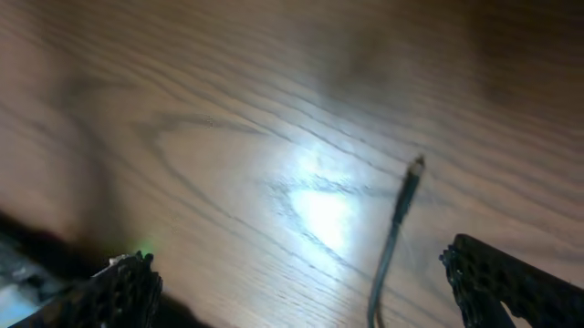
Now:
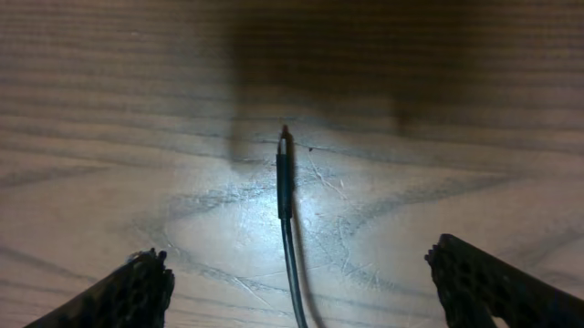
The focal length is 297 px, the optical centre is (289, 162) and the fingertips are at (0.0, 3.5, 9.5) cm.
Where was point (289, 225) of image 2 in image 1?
[397, 230]
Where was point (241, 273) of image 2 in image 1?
[332, 247]
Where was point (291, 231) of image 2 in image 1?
[396, 236]
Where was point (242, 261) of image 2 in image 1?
[338, 239]
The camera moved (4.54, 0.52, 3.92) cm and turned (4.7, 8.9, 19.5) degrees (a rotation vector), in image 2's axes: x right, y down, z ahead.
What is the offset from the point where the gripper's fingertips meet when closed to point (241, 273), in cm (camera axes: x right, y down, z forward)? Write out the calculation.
Same point in image 1: (332, 247)
Lens distortion: small
Corrected for the turn = (332, 247) rotated by (-4.7, -8.9, -19.5) degrees = (317, 260)
Shift in x = 317 - 241 = 76 px
Pixels from centre = 317 - 289 = 28 px
Depth = (focal length × move right - pixels from centre × move ahead) / shift = (297 × 4.54 - 28 × 3.92) / 76 = (1348.38 - 109.76) / 76 = 1238.62 / 76 = 16.3 cm
Right of the camera = (x - centre x) × depth / focal length = (241 - 289) × 16.3 / 297 = -2.6 cm
Down from the camera = (y - centre y) × depth / focal length = (273 - 162) × 16.3 / 297 = 6.1 cm
Offset = (right, down, depth) - fingertips = (-2.6, 6.1, 16.3) - (0.0, 3.5, 9.5) = (-2.6, 2.6, 6.8) cm
Between the fingers? no
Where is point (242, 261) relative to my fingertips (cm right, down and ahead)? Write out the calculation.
Same point in image 1: (338, 239)
Lens distortion: small
Corrected for the turn = (338, 239) rotated by (-4.7, -8.9, -19.5) degrees = (320, 250)
Shift in x = 320 - 242 = 78 px
Pixels from centre = 320 - 289 = 31 px
Depth = (focal length × move right - pixels from centre × move ahead) / shift = (297 × 4.54 - 31 × 3.92) / 78 = (1348.38 - 121.52) / 78 = 1226.86 / 78 = 15.7 cm
Right of the camera = (x - centre x) × depth / focal length = (242 - 289) × 15.7 / 297 = -2.5 cm
Down from the camera = (y - centre y) × depth / focal length = (261 - 162) × 15.7 / 297 = 5.2 cm
Offset = (right, down, depth) - fingertips = (-2.5, 5.2, 15.7) - (0.0, 3.5, 9.5) = (-2.5, 1.7, 6.2) cm
Between the fingers? no
